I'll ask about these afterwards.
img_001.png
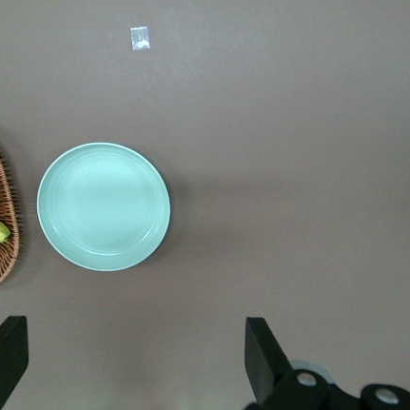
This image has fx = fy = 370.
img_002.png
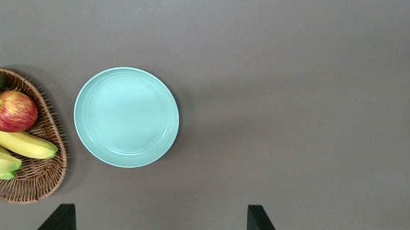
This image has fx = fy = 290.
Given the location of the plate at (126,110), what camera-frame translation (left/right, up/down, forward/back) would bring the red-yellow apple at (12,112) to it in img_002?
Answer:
right by 18.5 cm, up by 0.1 cm and forward by 6.6 cm
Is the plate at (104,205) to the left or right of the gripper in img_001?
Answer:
left
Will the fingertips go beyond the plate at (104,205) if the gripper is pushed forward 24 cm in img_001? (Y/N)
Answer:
N
